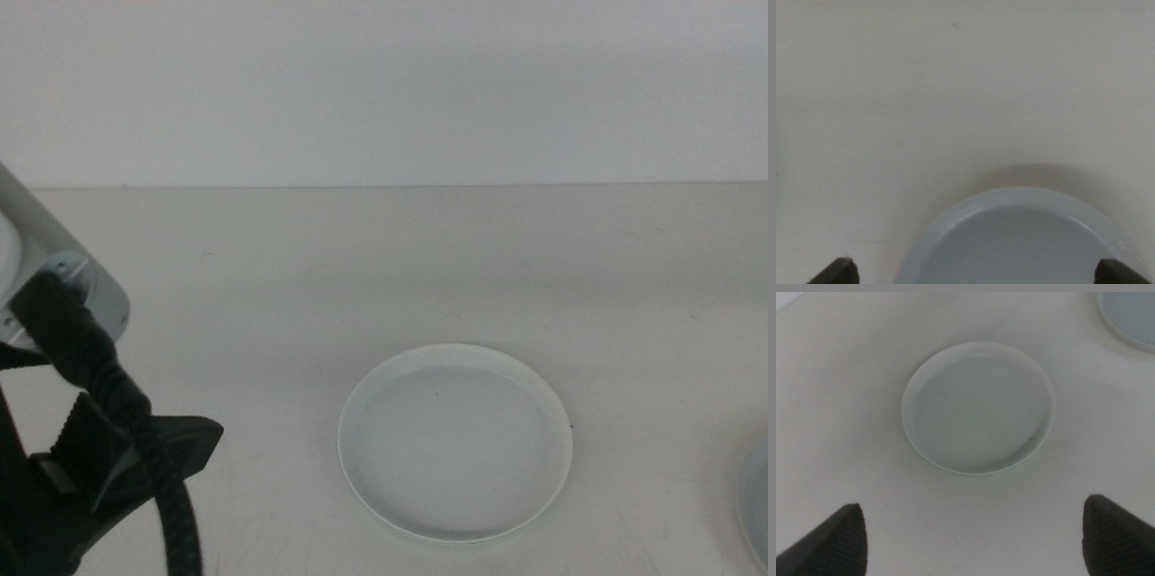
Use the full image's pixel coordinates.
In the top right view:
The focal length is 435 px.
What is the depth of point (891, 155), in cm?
34.3
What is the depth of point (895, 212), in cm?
33.3
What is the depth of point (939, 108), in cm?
34.7
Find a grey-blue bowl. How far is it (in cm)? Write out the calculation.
Location: (1017, 264)
Edges: (900, 266), (1144, 266)
Apparent size = 1144 - 900 = 244 px
Actual size ≈ 17.0 cm
Distance from the camera = focal length * actual size / apparent size = 435 * 17.0 / 244 = 30.3 cm
